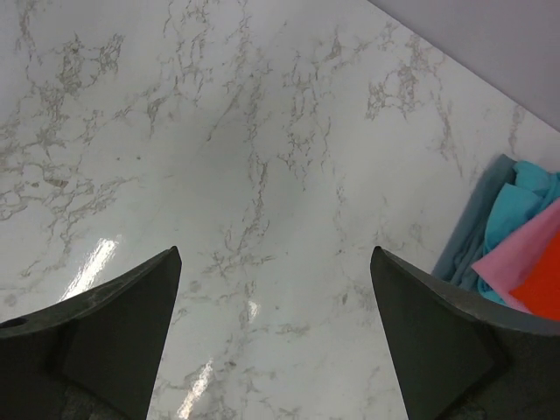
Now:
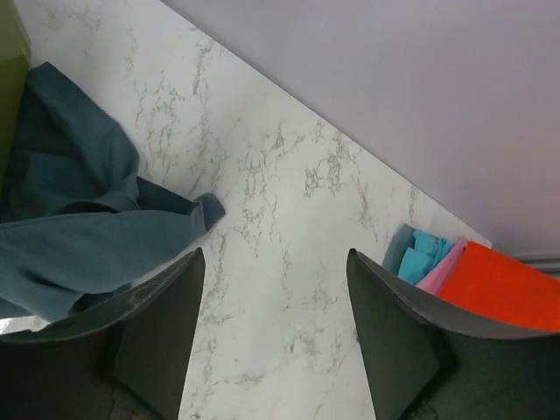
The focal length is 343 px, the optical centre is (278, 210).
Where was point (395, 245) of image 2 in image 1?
[487, 181]
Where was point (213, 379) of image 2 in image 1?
[250, 326]
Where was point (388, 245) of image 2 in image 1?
[476, 182]
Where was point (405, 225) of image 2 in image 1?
[503, 156]
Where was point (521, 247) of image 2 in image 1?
out of view
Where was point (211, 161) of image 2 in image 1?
[250, 75]
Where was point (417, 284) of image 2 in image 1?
[514, 234]
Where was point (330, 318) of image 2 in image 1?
hidden
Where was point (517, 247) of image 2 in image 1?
out of view
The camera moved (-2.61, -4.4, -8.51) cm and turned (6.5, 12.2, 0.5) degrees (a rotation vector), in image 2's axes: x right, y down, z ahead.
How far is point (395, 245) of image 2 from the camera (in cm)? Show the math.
Same point in image 1: (487, 181)
Lens distortion: small
With the camera's turn undone = (487, 181) rotated by (-6.5, -12.2, -0.5) degrees = (397, 220)
Shift in y = 220 - 245 = -25 px
Pixels from centre = 220 - 210 = 10 px
Depth = (focal length * move down - pixels from centre * move ahead) / shift = (343 * (-4.4) - 10 * (-8.51)) / (-25) = (-1509.2 - (-85.1)) / (-25) = -1424.1 / (-25) = 57.0 cm
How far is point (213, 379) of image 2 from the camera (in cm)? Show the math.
Same point in image 1: (250, 326)
Lens distortion: small
With the camera's turn undone = (250, 326) rotated by (-6.5, -12.2, -0.5) degrees = (172, 378)
Shift in x = 172 - 213 = -41 px
Pixels from centre = 172 - 278 = -106 px
Depth = (focal length * move right - pixels from centre * move ahead) / shift = (343 * (-2.61) - (-106) * (-8.51)) / (-41) = (-895.23 - 902.06) / (-41) = -1797.29 / (-41) = 43.8 cm
